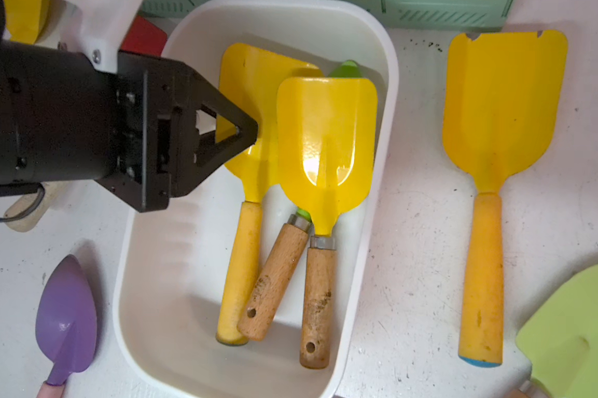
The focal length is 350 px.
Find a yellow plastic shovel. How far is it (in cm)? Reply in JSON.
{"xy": [505, 68], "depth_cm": 23.9}
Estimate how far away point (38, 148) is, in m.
0.15
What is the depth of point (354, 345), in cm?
26.3
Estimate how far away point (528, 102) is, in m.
0.24
